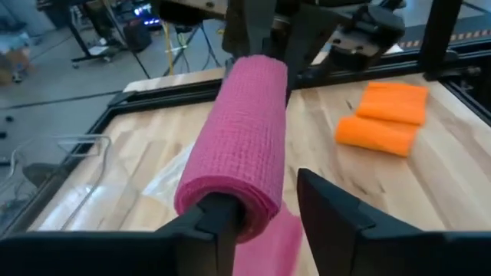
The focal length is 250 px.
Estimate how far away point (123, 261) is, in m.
0.04
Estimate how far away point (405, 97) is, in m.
0.45
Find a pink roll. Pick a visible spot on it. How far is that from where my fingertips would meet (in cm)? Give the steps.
Where the fingertips would meet: at (270, 183), depth ≈ 11.0 cm
Pink roll: at (235, 162), depth ≈ 8.9 cm
Ahead = object depth − fingertip depth = 8.9 − 11.0 = -2.1 cm
Right of the fingertips ≈ -1.4 cm
Down from the fingertips ≈ -1.1 cm
Straight-line distance = √(ahead² + right² + down²) = √((-2.1)² + (-1.4)² + (-1.1)²) = 2.8 cm
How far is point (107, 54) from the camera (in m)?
3.57
